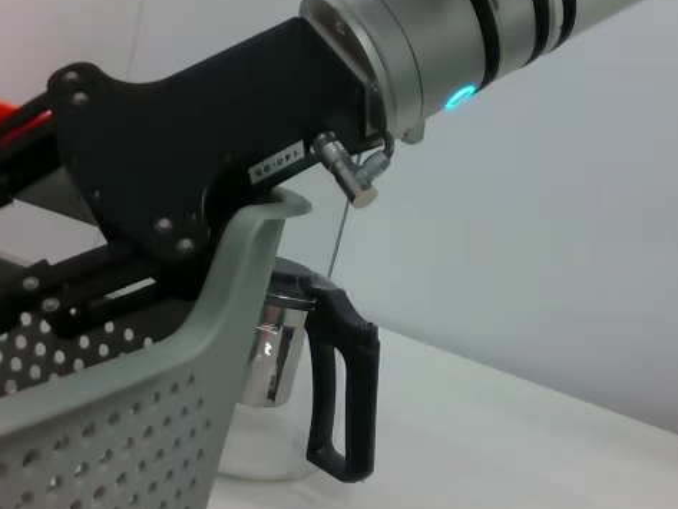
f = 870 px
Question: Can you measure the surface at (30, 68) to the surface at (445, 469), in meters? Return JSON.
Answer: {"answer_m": 0.593}

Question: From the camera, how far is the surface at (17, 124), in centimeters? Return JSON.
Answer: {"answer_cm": 29.6}

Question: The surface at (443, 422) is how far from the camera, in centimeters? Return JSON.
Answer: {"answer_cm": 69.8}

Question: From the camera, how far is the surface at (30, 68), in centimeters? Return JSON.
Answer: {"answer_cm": 90.0}

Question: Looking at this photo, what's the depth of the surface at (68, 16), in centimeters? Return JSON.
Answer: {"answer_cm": 88.0}

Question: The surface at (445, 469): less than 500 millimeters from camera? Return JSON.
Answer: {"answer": false}

